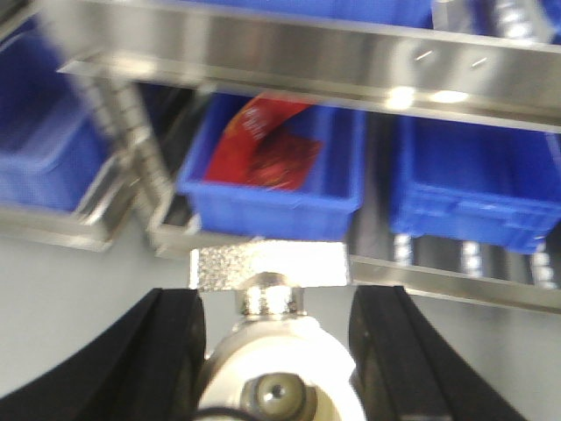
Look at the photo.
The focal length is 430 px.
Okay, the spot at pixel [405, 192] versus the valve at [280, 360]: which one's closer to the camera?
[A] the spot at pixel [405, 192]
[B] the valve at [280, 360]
B
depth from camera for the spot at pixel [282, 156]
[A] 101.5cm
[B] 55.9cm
A
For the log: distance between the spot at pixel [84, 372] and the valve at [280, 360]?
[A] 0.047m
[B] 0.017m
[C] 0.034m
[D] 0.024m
A
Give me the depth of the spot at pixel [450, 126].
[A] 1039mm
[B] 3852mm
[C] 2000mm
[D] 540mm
A
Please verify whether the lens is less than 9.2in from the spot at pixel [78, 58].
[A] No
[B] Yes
A
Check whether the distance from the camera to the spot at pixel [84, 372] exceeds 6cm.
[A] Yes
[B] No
A
